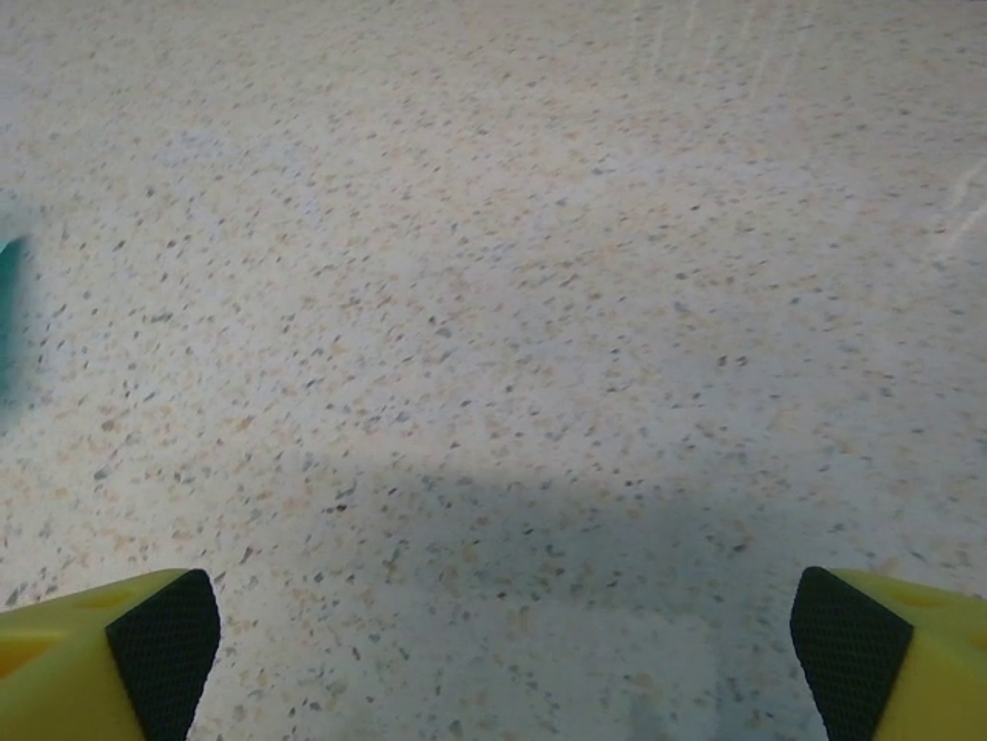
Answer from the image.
To be in line with the paper plane at pixel <8, 307>, the fingertips should slide 0.179 metres left.
